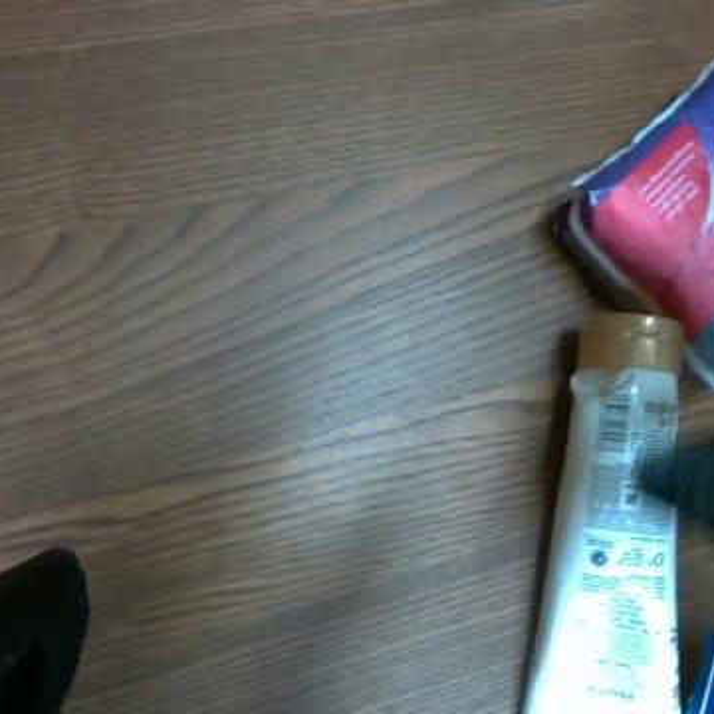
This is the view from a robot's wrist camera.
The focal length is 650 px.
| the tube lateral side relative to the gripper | right |
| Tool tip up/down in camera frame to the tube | down |
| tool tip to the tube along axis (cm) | 13 |
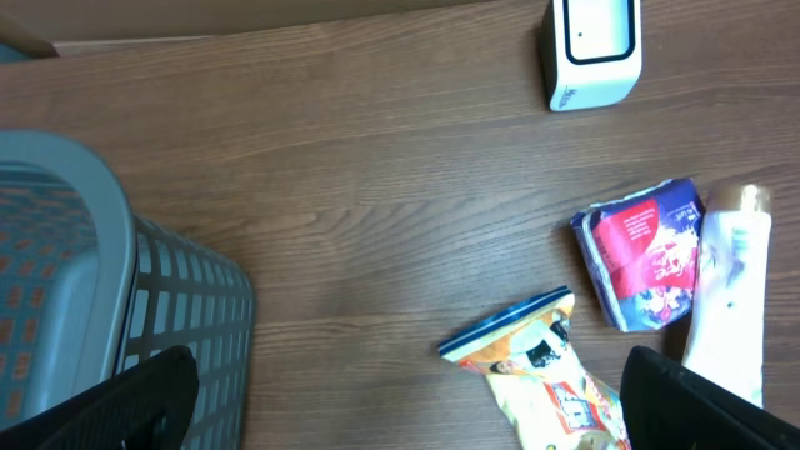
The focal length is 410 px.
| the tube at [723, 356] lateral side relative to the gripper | right |
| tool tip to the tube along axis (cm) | 20 |
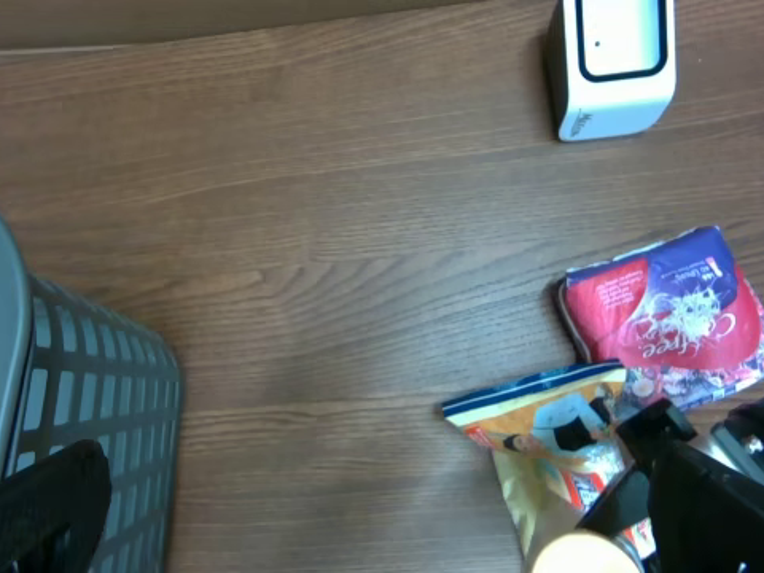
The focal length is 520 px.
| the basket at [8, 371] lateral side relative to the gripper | left |
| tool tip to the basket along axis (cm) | 9 |
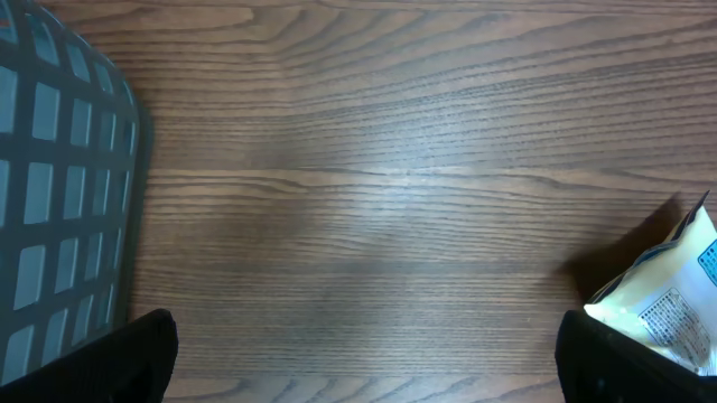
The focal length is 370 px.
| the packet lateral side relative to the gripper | right |
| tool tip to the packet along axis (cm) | 11 |
